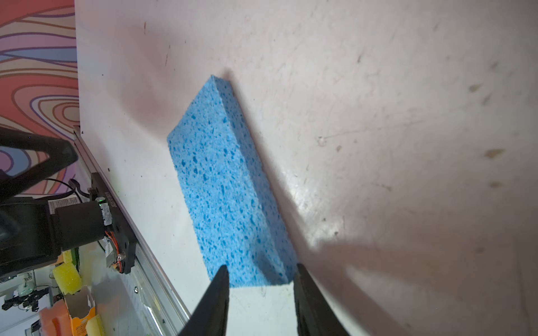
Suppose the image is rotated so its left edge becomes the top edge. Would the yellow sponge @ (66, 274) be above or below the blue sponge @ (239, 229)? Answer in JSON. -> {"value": "above"}
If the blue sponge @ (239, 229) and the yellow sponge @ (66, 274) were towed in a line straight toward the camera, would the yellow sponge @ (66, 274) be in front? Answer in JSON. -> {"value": "no"}
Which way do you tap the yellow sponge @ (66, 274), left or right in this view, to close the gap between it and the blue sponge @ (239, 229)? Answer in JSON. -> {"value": "right"}
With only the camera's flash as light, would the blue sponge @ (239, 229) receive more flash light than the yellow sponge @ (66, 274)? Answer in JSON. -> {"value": "yes"}
